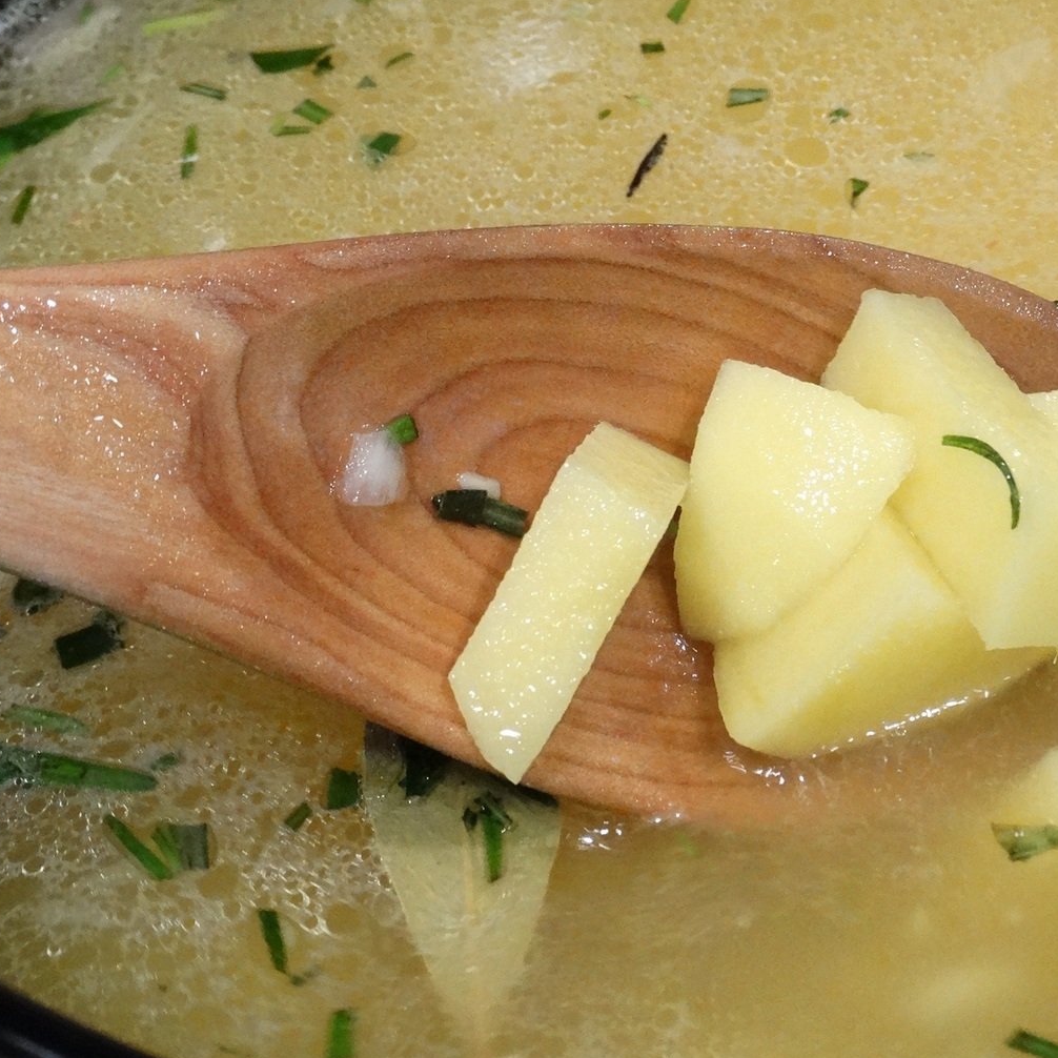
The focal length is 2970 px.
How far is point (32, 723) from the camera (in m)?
0.234
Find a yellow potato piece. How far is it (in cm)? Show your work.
Position in the image: (563, 591)
Opposite edges: (479, 751), (638, 440)
Apparent span = sqrt((638 - 479)**2 + (751 - 440)**2) = 349 px
Actual span ~ 2.6 cm
Distance from the camera = focal length * actual span / apparent span = 2970 * 2.6 / 349 = 22.1 cm
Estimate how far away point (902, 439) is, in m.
0.218
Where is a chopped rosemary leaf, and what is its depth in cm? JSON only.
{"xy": [26, 133], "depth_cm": 27.7}
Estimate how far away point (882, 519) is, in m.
0.220
